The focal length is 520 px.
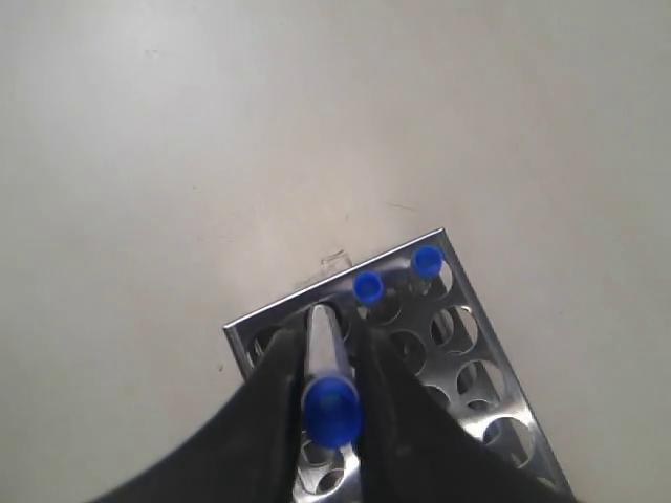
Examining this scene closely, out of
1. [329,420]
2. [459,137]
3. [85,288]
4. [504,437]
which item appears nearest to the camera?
[329,420]

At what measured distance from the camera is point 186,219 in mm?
323

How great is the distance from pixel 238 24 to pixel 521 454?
0.303m

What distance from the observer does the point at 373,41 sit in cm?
35.3

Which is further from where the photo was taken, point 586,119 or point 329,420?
point 586,119

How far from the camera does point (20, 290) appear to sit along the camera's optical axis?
31.1 cm

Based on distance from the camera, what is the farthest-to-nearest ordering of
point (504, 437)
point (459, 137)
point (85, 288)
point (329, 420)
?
point (459, 137)
point (85, 288)
point (504, 437)
point (329, 420)

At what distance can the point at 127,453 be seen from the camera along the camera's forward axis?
297 millimetres

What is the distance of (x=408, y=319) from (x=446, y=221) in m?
0.115

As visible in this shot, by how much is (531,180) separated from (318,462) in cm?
22.3

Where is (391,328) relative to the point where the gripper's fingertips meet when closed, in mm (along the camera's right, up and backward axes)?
(26, -13, -113)

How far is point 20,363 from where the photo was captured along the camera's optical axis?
0.304 m

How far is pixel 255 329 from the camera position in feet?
0.753

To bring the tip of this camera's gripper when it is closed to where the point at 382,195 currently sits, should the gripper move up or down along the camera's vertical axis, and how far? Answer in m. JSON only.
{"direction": "up", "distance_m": 0.054}

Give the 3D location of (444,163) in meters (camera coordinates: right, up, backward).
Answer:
(0.072, 0.043, -0.339)

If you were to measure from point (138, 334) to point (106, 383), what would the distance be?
0.032m

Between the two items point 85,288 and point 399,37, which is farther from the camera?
point 399,37

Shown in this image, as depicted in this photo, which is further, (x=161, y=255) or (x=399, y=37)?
(x=399, y=37)

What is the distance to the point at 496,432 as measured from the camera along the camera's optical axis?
0.229m

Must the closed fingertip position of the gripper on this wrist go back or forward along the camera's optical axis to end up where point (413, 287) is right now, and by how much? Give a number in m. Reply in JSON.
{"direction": "forward", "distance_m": 0.117}

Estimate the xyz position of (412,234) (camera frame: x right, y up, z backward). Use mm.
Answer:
(50, -3, -329)

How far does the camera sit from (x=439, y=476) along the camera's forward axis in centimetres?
6.5

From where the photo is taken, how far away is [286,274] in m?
0.320

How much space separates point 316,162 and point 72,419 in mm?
208

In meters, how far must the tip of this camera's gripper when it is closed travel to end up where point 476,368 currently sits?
0.133

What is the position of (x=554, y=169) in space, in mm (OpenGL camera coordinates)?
(145, 40, -342)

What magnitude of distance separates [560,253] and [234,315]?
20.9 cm
